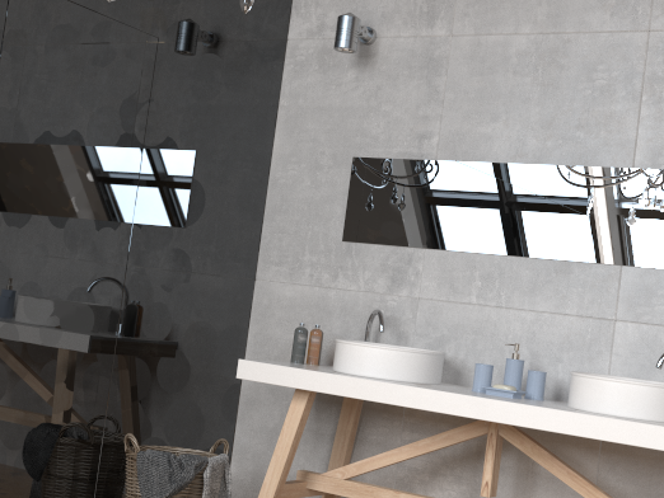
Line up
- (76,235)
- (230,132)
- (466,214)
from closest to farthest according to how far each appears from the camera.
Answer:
(76,235), (466,214), (230,132)

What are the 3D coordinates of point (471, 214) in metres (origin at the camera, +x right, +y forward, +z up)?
(0.58, 4.64, 0.14)

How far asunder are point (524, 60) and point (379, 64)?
0.70 meters

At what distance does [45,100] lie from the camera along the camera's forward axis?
412 centimetres

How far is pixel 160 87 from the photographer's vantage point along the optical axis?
4.61 m

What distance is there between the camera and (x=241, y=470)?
5.13 metres

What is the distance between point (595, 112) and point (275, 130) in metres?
1.70

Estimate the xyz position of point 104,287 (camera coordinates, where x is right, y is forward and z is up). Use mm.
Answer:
(-880, 4434, -151)

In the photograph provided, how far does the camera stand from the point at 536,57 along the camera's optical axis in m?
4.57

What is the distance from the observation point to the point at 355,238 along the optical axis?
194 inches

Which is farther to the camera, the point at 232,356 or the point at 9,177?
the point at 232,356

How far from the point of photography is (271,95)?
17.1ft

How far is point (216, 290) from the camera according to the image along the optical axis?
16.4 feet

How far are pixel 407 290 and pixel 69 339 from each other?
1.40 metres

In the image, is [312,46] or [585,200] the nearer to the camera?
[585,200]

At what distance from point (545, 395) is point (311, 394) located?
918 mm

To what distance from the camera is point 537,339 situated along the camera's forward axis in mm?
4423

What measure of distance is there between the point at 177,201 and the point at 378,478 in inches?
56.6

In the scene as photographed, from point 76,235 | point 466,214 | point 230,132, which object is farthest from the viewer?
point 230,132

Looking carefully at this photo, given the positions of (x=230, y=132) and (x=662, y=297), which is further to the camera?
(x=230, y=132)

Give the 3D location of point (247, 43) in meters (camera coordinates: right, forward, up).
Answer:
(-0.37, 5.05, 0.91)

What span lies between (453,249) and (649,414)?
1234mm

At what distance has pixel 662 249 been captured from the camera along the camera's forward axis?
4.19 metres
